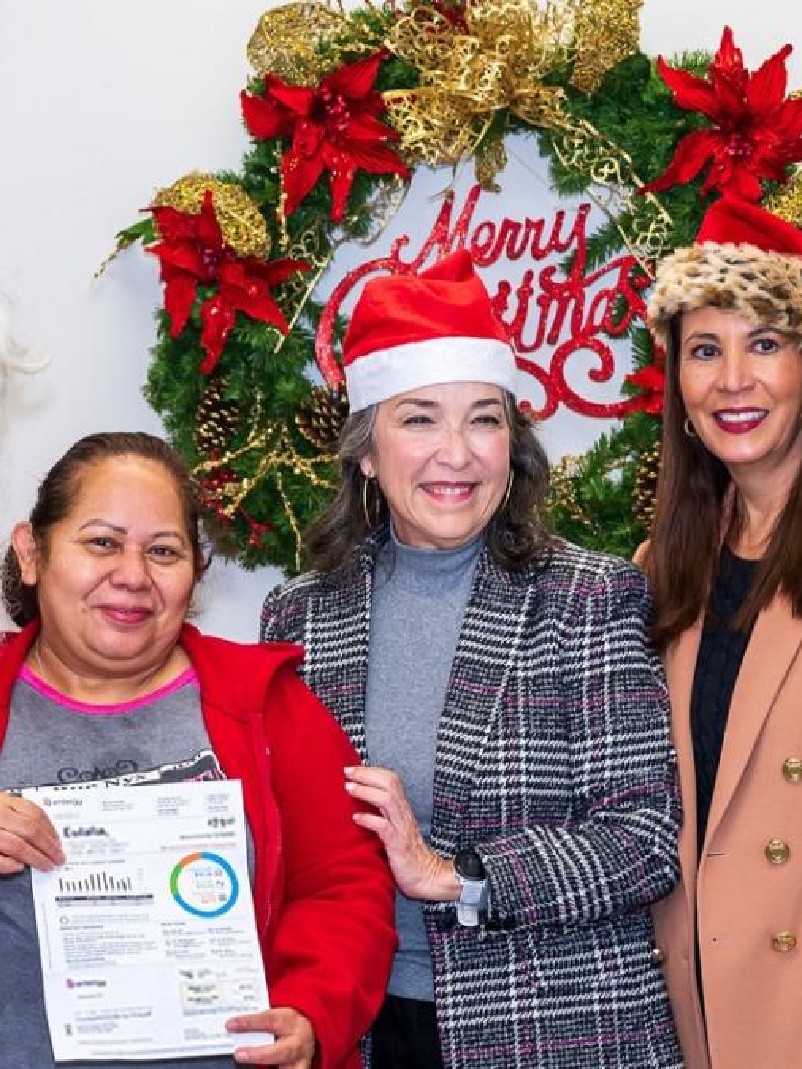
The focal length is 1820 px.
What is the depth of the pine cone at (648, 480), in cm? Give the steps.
Endpoints: (656, 440), (646, 531)
Physical size ≈ 20.1 cm
Size in the image = √((656 - 646)² + (531 - 440)²) = 92 px
Depth = focal length × physical size / size in the image = 1820 × 20.1 / 92 = 397.6 cm
